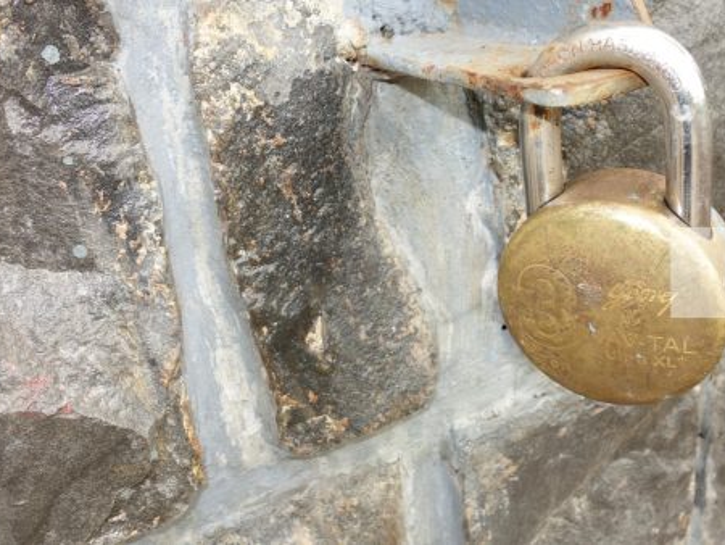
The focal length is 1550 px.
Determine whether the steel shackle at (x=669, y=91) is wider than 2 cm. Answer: Yes.
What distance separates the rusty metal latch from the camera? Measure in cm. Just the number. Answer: 44
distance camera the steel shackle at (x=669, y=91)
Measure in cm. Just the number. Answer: 42
